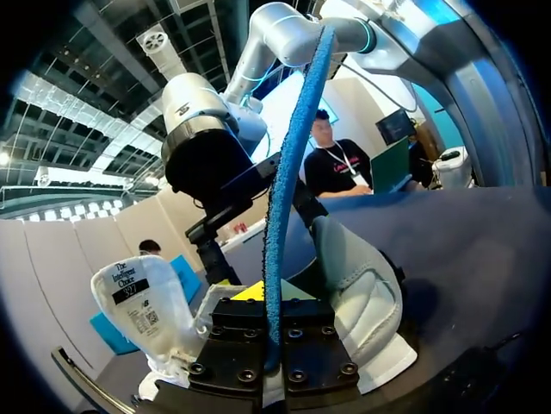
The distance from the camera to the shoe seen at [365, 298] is 8 centimeters.
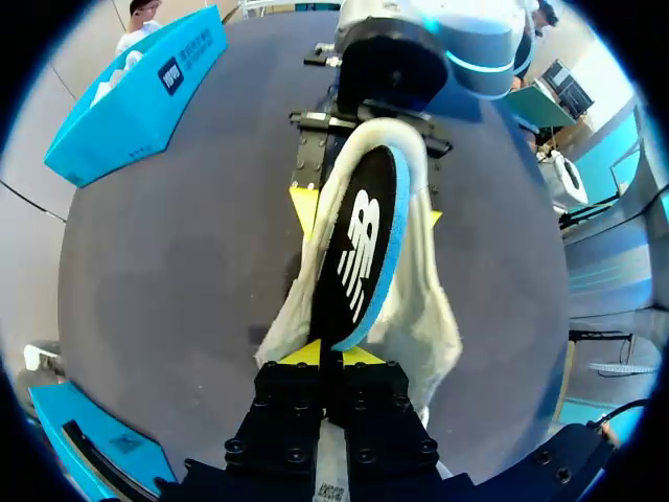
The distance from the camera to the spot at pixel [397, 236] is 7 centimeters.
